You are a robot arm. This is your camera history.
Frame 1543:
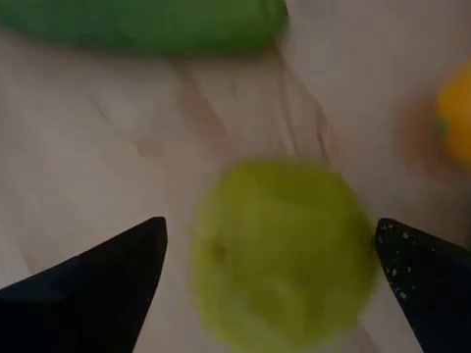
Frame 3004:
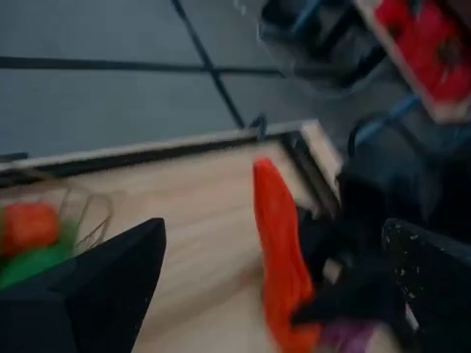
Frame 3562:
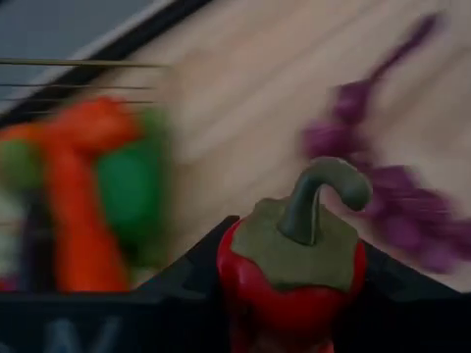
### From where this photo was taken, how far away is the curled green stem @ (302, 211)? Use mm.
Maybe 67 mm.

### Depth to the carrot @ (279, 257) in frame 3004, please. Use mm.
Roughly 199 mm.

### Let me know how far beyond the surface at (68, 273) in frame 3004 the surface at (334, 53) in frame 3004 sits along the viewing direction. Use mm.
The surface at (334, 53) in frame 3004 is farther by 3306 mm.

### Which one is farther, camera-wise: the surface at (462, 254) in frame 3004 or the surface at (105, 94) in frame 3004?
Probably the surface at (105, 94) in frame 3004.

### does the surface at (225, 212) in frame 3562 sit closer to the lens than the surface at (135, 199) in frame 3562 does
no

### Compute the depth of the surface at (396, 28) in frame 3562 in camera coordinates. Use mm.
The depth is 419 mm.

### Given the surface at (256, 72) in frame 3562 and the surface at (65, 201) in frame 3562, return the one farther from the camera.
The farther one is the surface at (256, 72) in frame 3562.

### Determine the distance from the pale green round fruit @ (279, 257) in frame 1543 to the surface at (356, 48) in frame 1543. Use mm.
Estimated: 118 mm.

